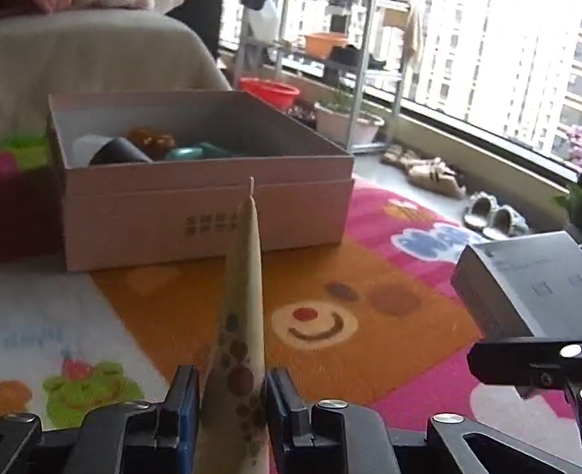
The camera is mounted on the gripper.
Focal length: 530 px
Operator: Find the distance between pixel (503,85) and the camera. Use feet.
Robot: 7.7
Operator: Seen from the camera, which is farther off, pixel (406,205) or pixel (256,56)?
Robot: pixel (256,56)
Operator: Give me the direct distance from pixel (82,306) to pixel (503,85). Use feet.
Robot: 8.1
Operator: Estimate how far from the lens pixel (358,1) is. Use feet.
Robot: 7.3
